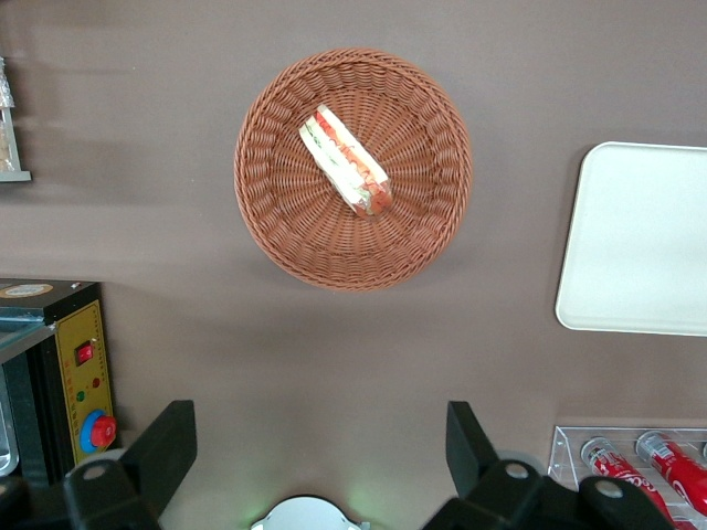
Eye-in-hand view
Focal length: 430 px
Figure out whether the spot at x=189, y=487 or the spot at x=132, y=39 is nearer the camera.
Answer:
the spot at x=132, y=39
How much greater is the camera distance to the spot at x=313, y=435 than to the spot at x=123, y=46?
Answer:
14.2 centimetres
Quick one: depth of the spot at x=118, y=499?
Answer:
9.3 centimetres
